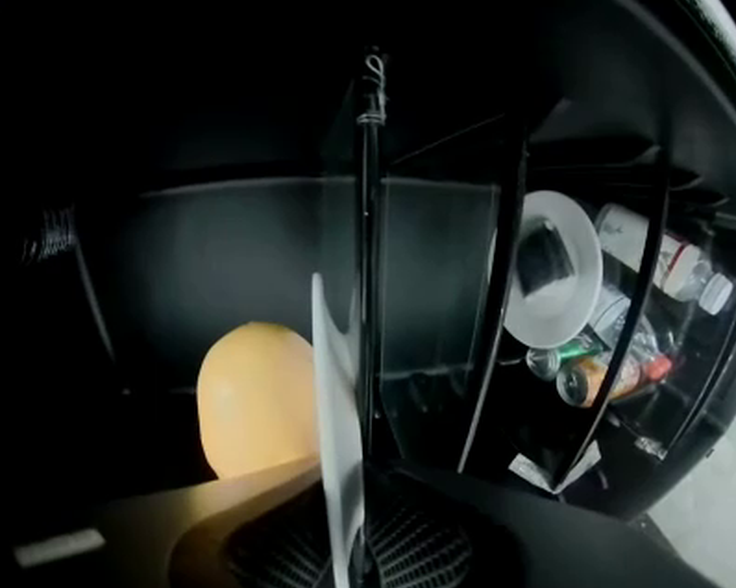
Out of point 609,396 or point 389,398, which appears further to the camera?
point 389,398

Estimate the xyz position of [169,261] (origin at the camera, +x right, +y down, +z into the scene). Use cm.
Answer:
(-24.3, -4.5, 30.0)

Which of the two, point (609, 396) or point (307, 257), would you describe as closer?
point (609, 396)

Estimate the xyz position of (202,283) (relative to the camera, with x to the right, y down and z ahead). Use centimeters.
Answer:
(-20.5, -1.6, 31.7)

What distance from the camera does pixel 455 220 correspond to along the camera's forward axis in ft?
1.133

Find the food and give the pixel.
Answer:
[256,398]

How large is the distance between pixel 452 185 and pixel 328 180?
5.85 inches

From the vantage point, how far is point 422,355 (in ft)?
1.347

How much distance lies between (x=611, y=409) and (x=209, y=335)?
58.4 cm

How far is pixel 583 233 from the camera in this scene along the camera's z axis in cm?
19.6

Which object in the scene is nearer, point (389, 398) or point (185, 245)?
point (185, 245)

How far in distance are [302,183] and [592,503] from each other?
472 millimetres

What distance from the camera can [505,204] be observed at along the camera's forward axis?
0.105 m

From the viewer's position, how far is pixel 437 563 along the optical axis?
0.057 metres

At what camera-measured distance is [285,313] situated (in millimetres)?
347

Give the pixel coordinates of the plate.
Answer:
[339, 413]

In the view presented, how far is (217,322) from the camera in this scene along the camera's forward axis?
335 mm

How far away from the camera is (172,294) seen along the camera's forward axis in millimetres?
313

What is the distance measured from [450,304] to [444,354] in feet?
0.276

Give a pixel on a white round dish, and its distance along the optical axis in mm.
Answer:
(563, 317), 219 mm
